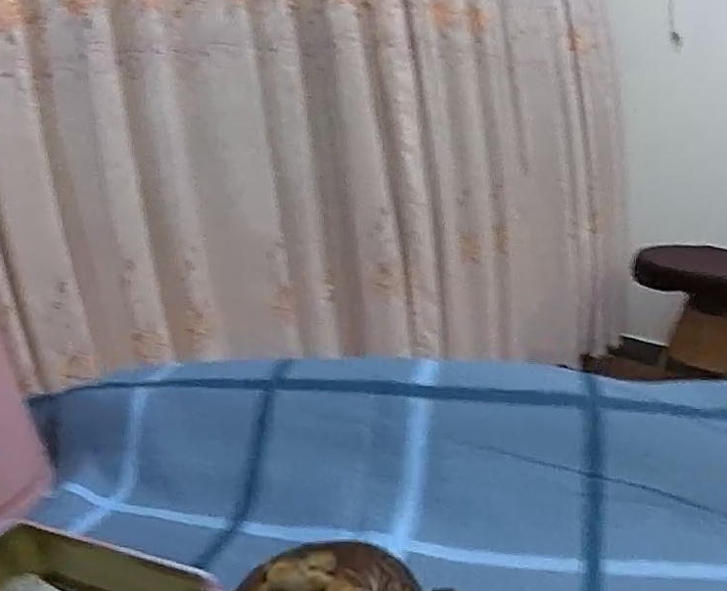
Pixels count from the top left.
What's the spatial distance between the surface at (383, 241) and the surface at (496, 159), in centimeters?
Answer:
62
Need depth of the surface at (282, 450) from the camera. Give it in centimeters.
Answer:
36
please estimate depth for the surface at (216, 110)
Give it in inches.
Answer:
47
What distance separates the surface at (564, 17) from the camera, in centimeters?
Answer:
201
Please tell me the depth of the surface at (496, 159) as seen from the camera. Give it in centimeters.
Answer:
182
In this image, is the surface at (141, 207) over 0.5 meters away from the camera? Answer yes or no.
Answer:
Yes.
